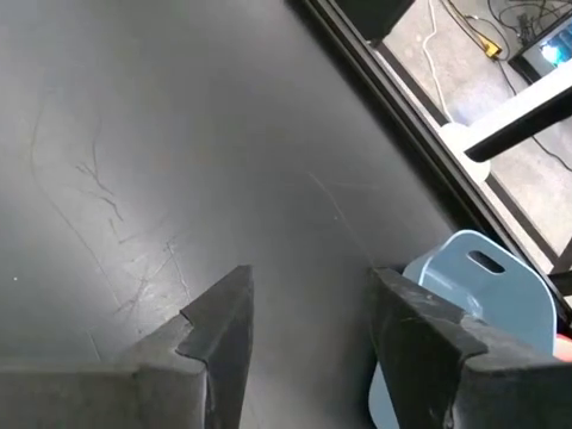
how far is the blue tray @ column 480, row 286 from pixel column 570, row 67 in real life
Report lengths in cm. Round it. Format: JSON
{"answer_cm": 145}
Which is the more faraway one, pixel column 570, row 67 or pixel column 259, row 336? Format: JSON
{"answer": "pixel column 570, row 67"}
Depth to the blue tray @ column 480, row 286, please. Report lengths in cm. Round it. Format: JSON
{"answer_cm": 33}
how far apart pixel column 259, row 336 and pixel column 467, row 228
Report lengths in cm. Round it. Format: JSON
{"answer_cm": 24}
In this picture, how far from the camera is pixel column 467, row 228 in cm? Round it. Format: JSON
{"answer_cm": 38}
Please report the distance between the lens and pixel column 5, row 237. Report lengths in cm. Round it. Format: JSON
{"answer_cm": 21}
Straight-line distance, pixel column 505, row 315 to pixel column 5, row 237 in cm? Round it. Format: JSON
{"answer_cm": 36}
